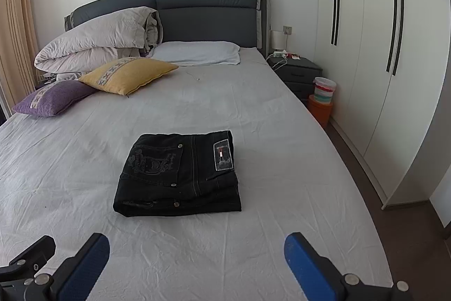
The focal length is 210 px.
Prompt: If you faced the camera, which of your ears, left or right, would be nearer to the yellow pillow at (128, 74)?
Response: right

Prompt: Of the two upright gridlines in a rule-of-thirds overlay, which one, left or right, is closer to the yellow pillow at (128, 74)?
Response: left

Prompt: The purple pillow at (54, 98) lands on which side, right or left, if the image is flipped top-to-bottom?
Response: left

